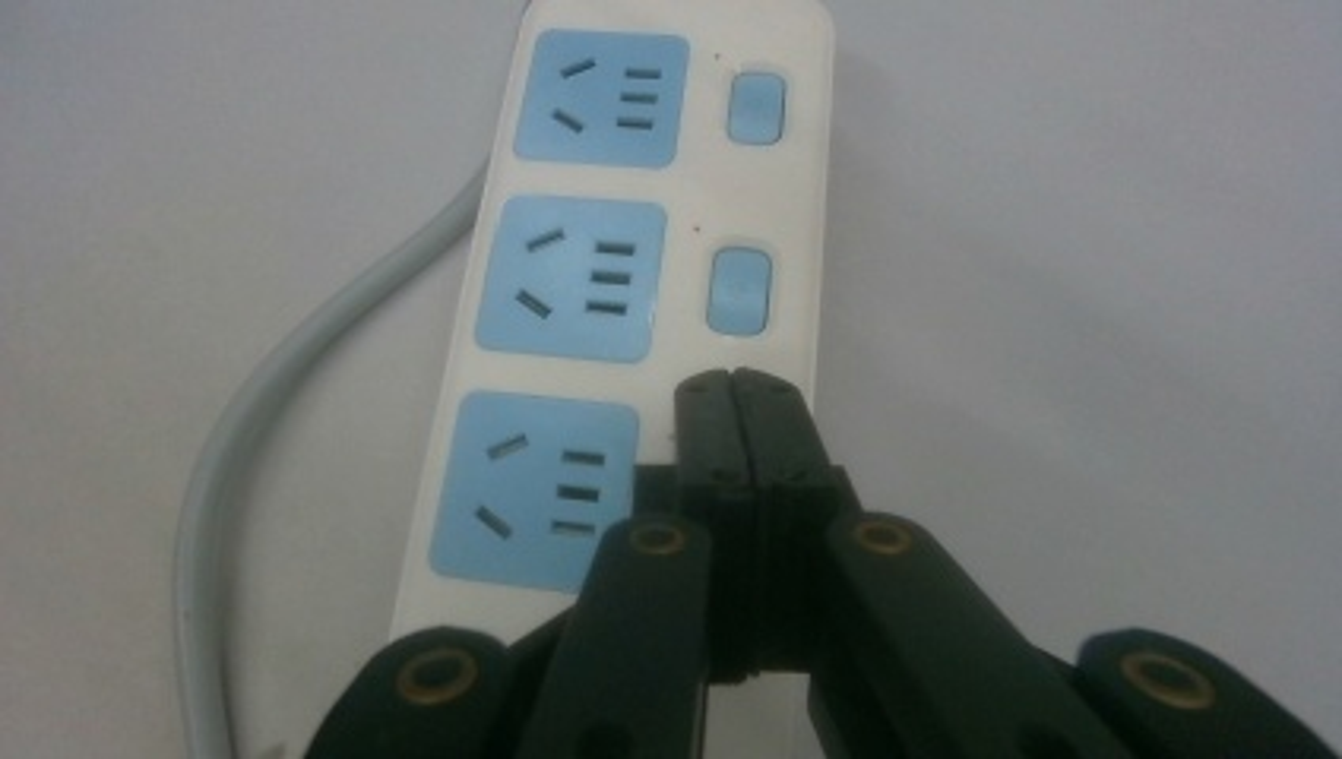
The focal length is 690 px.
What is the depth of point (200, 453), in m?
0.153
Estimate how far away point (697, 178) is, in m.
0.139
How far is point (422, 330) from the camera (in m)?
0.164
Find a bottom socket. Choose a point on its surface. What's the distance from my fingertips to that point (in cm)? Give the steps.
Where the fingertips would meet: at (723, 432), depth ≈ 11.2 cm
Bottom socket: at (539, 491), depth ≈ 12.2 cm
Forward = object depth − fingertip depth = 12.2 − 11.2 = 1.0 cm
Right of the fingertips ≈ -3.2 cm
Down from the fingertips ≈ 1.1 cm
Straight-line distance = √(forward² + right² + down²) = √(1.0² + (-3.2)² + 1.1²) = 3.5 cm
